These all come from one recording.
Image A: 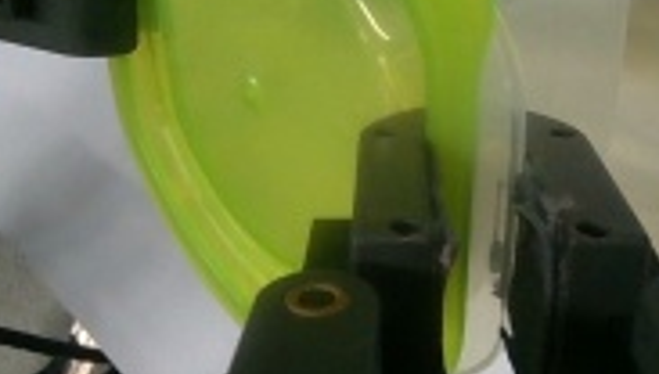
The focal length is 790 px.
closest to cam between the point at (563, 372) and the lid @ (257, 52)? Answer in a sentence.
The point at (563, 372) sits closer.

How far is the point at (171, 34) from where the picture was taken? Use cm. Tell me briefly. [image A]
Roughly 16 centimetres from the viewpoint.

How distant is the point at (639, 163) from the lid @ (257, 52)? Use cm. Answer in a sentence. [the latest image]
It comes to 10 centimetres.

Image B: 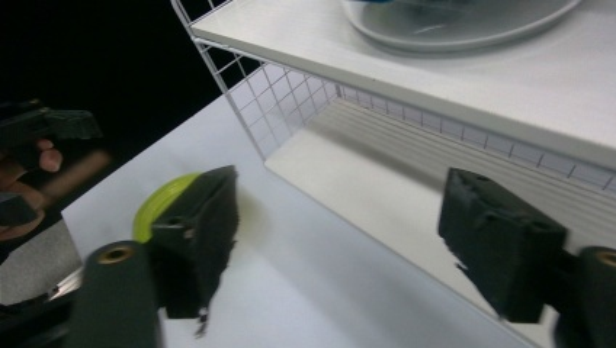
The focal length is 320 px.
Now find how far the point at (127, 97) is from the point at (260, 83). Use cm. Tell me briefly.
Close to 64 centimetres.

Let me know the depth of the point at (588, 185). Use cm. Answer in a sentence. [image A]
It's roughly 9 centimetres from the lens.

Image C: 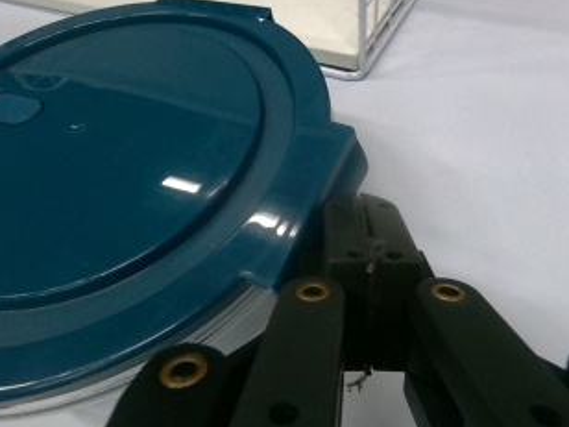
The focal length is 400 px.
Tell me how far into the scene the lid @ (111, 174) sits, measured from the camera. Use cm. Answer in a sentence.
It's 12 centimetres away.

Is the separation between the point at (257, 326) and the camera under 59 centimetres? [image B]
Yes

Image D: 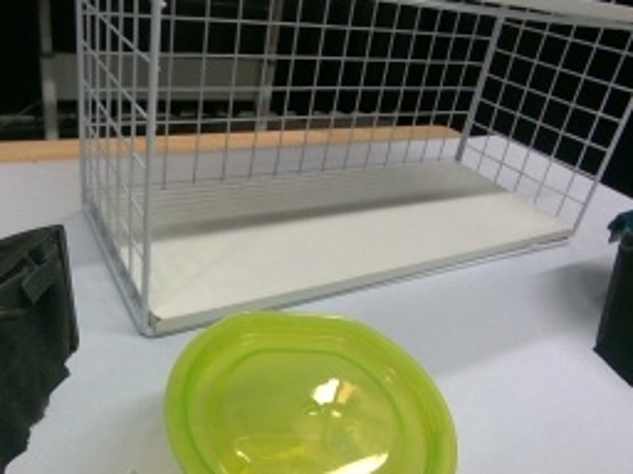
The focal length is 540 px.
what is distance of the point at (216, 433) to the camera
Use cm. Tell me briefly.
About 18 centimetres from the camera.

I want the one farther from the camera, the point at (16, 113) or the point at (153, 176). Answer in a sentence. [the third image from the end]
I'd go with the point at (153, 176).

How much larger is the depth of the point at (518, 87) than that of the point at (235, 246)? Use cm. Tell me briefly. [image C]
Close to 11 centimetres.

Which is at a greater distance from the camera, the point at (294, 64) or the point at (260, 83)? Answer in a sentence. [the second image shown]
I think the point at (260, 83).

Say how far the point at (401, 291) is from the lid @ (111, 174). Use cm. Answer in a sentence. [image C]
I get 9 centimetres.

